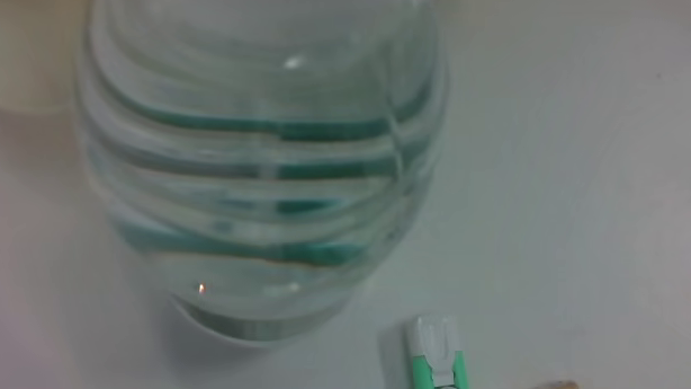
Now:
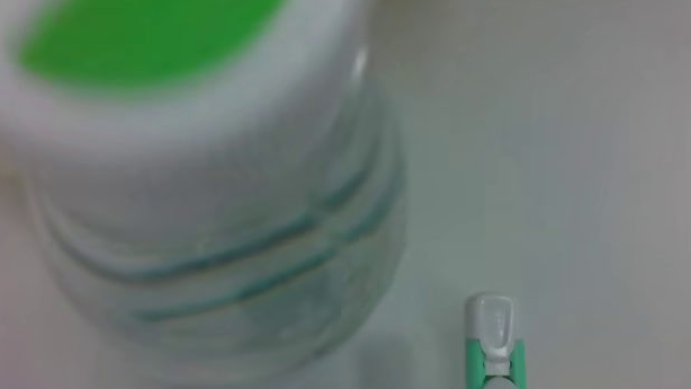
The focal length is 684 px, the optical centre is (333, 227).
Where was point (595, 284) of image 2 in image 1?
[546, 279]
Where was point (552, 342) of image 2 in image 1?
[503, 332]
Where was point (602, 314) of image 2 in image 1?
[552, 307]
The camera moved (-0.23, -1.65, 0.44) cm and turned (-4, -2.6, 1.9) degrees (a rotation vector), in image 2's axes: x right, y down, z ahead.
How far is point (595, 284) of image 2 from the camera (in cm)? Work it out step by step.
Match in image 1: (546, 279)
Lens distortion: small
Without the rotation = (546, 279) rotated by (4, 2.6, -1.9) degrees = (581, 224)
Disparity in y = 224 - 284 = -60 px
Pixels from centre = 224 - 227 = -3 px
Depth = (focal length * move down - pixels from centre * move ahead) / disparity = (684 * (-1.65) - (-3) * 0.44) / (-60) = (-1128.6 - (-1.32)) / (-60) = -1127.28 / (-60) = 18.8 cm
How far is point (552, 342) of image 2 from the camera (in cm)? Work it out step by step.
Match in image 1: (503, 332)
Lens distortion: small
Without the rotation = (503, 332) rotated by (4, 2.6, -1.9) degrees = (537, 278)
Disparity in y = 278 - 342 = -64 px
Pixels from centre = 278 - 227 = 51 px
Depth = (focal length * move down - pixels from centre * move ahead) / disparity = (684 * (-1.65) - 51 * 0.44) / (-64) = (-1128.6 - 22.44) / (-64) = -1151.04 / (-64) = 18.0 cm
